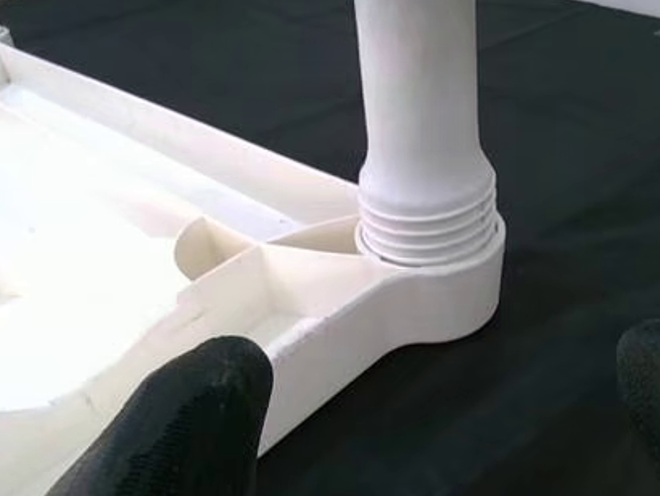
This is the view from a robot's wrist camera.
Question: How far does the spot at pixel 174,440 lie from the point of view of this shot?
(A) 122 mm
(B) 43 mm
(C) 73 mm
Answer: C

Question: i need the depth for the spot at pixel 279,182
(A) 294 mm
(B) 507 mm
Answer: A

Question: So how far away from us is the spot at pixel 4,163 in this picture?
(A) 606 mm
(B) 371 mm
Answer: B

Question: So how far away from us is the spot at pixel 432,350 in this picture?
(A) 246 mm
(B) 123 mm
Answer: A

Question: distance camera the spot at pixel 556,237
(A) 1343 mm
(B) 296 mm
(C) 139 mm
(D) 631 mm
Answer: B

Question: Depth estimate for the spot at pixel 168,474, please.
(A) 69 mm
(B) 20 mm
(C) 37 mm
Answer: A

